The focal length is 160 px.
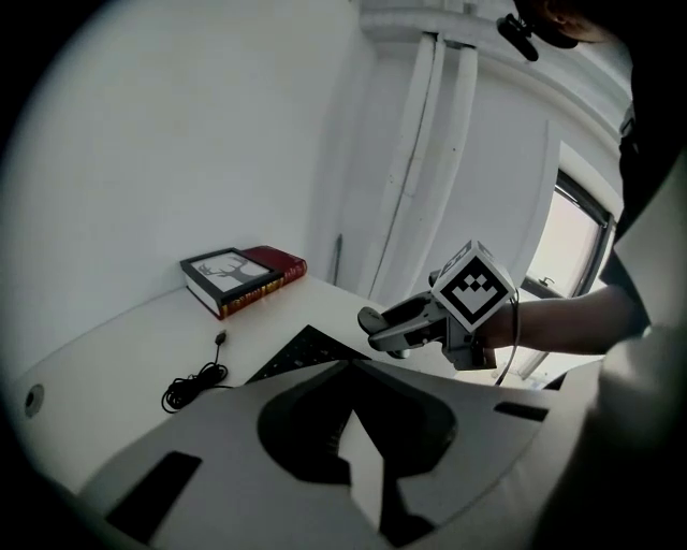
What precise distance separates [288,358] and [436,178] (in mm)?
738

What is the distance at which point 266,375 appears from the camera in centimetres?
17.4

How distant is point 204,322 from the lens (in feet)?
0.761

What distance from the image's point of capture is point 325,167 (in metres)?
0.609

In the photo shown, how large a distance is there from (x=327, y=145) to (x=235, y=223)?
487 millimetres

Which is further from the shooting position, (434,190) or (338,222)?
(338,222)

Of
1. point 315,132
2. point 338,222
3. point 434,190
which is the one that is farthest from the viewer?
point 338,222

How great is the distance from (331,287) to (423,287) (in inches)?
22.22

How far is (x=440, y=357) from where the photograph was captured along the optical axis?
0.958ft

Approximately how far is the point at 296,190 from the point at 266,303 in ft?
1.378

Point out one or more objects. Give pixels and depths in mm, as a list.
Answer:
- keyboard [306,349]: 227 mm

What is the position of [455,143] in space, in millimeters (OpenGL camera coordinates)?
(421, 508, -442)

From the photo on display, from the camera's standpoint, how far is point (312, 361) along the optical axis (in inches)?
8.35

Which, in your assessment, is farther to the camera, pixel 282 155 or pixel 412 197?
pixel 412 197

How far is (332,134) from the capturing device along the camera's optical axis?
21.50 inches

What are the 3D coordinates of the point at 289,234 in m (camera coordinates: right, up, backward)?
(-0.213, 0.159, -0.592)

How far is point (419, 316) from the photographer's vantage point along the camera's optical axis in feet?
0.663

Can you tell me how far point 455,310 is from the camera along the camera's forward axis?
150 mm
